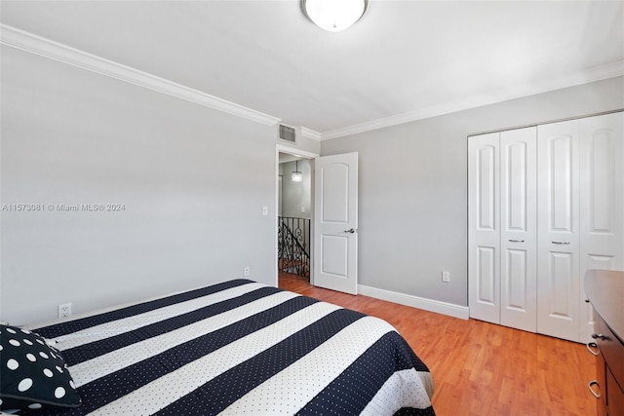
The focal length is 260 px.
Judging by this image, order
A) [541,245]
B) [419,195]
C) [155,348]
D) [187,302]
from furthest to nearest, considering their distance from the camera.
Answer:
[419,195], [541,245], [187,302], [155,348]

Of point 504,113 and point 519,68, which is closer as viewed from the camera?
point 519,68

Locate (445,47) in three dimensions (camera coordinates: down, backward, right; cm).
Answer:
(-120, -197, 99)

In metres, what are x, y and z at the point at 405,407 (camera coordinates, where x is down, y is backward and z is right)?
(1.01, -1.34, 0.47)

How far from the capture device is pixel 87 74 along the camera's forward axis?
2.14 m

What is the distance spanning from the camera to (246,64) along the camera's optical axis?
7.33 ft

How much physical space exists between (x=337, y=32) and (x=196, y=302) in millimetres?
2065

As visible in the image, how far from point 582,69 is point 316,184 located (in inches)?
122

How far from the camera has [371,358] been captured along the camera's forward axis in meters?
1.21

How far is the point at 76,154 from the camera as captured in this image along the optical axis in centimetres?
208

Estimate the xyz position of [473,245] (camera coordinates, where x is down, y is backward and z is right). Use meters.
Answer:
(0.42, -2.90, 1.77)

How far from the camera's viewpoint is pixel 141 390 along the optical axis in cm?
93

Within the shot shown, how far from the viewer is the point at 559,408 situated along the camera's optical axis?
1.64 meters

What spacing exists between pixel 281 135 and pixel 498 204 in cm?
273

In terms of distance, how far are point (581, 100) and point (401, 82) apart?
159 centimetres

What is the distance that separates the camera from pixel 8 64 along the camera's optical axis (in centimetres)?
182

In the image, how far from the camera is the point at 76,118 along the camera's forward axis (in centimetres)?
209

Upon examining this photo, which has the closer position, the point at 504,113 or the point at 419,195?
the point at 504,113

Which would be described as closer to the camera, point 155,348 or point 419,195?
point 155,348

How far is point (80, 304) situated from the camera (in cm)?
209

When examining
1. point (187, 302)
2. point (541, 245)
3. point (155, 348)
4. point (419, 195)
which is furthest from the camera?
point (419, 195)

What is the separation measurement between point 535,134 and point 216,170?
328 centimetres

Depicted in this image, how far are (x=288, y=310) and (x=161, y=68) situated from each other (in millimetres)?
2286
